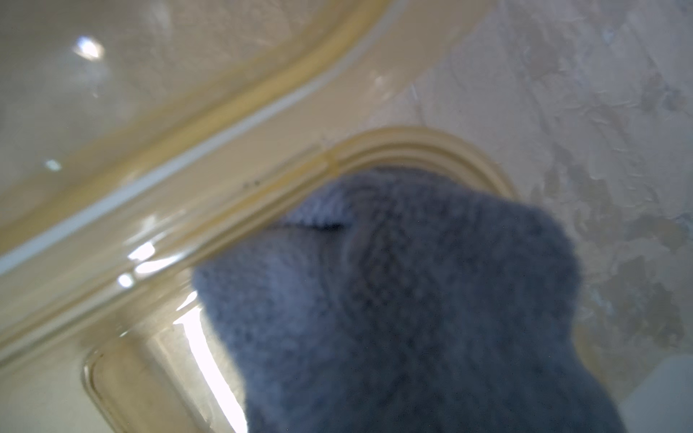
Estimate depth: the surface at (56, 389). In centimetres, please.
Close to 9.6 cm.
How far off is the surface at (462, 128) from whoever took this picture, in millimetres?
108 mm.
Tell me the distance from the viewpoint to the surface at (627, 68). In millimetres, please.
The surface at (627, 68) sits about 117 mm away.
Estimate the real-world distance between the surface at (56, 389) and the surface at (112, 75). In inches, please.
Approximately 4.6 in.
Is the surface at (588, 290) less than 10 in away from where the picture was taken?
yes
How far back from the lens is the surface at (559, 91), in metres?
I'd estimate 0.113 m.
